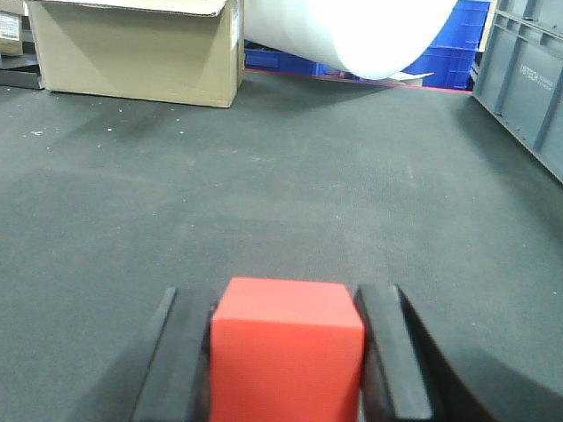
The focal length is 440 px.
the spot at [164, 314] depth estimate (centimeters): 9.6
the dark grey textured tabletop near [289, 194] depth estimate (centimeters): 73.0
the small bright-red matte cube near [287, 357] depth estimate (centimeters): 9.6
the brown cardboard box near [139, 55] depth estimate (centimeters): 99.9
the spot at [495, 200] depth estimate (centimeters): 75.0
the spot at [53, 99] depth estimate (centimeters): 103.5
